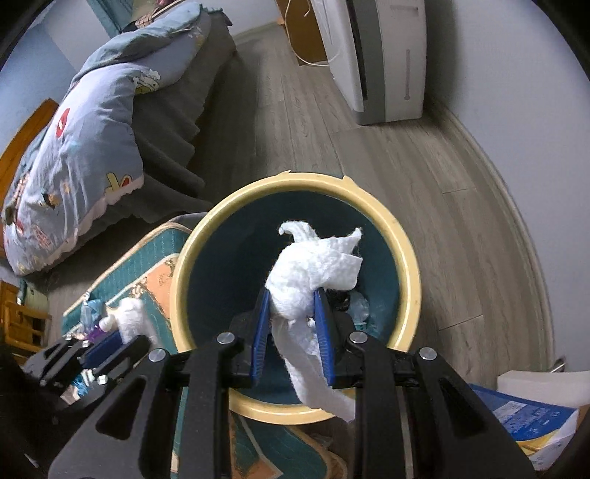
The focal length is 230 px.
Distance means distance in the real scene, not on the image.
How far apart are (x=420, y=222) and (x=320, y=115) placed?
491 mm

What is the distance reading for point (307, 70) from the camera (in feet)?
2.88

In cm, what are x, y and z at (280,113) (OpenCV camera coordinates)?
(-4.2, -47.6, 75.0)

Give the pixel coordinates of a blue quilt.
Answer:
(84, 158)

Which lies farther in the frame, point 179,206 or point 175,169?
point 179,206

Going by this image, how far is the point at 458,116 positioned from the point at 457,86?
0.302 ft

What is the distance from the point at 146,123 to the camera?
0.41m

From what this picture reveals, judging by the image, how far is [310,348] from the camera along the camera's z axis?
10.1 cm

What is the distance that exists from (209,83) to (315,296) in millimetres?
1064

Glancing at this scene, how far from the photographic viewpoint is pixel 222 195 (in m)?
0.64

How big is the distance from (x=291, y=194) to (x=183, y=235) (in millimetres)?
184

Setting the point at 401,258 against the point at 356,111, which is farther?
the point at 356,111

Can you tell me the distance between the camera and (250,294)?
36.7 centimetres

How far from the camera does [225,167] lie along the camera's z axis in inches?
27.30

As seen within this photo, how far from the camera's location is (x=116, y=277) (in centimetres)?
32.0

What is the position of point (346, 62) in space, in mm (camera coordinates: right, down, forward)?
(145, -478, 453)

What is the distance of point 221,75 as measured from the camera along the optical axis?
1.07m

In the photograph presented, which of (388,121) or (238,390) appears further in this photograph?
(388,121)
